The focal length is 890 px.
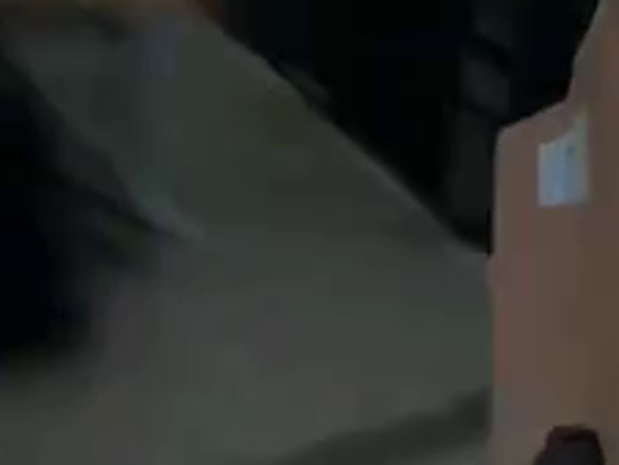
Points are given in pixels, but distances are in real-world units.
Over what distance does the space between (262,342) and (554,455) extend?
2088 millimetres

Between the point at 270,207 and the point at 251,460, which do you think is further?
the point at 270,207

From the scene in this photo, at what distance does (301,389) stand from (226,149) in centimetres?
119.2

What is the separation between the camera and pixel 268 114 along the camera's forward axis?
3.290 metres

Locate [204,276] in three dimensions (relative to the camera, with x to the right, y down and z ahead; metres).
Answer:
(-0.249, 0.115, 2.384)

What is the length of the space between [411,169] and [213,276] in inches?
26.11

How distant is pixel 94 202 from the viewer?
266.4 centimetres

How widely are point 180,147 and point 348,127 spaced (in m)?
0.533

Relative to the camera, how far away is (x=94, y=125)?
274.7 centimetres

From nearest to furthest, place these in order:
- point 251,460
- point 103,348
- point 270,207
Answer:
point 251,460 < point 103,348 < point 270,207

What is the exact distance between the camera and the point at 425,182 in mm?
2615

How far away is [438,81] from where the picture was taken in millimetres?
2402

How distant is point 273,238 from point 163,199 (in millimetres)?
346

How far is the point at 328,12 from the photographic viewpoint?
8.945ft

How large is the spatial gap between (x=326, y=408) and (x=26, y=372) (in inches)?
24.32

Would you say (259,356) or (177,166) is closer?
(259,356)

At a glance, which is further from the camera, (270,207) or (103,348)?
(270,207)

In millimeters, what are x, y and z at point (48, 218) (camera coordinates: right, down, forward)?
(-509, -21, 1998)

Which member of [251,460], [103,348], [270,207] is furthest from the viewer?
[270,207]

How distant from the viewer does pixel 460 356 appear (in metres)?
2.139

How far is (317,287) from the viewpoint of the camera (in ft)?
7.801

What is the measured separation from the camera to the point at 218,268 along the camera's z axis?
7.967 feet

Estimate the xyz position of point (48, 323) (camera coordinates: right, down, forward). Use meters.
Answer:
(-0.541, 0.201, 2.095)
